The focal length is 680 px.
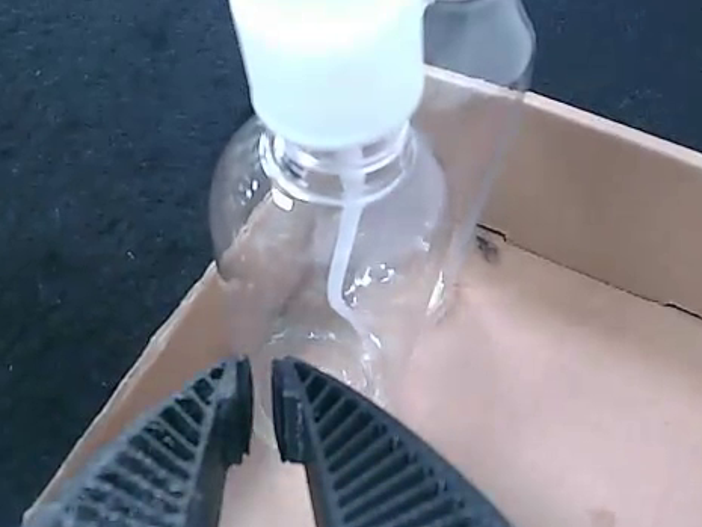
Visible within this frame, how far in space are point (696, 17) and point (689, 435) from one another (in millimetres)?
196

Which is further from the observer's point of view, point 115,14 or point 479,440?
point 115,14

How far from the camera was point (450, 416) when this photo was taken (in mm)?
193

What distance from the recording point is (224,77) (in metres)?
0.263

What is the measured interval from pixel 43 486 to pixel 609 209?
0.172 metres

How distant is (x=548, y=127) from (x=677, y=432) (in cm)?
9.2

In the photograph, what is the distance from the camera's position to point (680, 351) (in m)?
0.209

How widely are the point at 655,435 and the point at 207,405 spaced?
13.7 centimetres

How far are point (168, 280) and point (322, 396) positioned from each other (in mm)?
108

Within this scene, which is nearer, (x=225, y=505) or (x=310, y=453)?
(x=310, y=453)

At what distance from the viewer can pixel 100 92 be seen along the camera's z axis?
254 mm

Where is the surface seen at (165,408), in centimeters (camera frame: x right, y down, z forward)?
(-3.1, 2.4, 11.1)

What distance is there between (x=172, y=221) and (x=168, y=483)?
0.460ft

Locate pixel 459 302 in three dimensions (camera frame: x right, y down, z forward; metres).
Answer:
(0.034, 0.012, 0.214)

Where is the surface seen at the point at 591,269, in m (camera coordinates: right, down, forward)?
(0.075, 0.002, 0.219)

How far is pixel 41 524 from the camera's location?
8.7cm

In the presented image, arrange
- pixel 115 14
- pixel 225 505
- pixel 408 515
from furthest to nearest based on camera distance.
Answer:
pixel 115 14, pixel 225 505, pixel 408 515

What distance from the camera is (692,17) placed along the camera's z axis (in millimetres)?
304

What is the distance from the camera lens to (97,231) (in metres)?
0.220

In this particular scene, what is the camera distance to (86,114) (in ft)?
0.814

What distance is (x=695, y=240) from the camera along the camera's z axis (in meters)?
0.195

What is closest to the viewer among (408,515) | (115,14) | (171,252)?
(408,515)
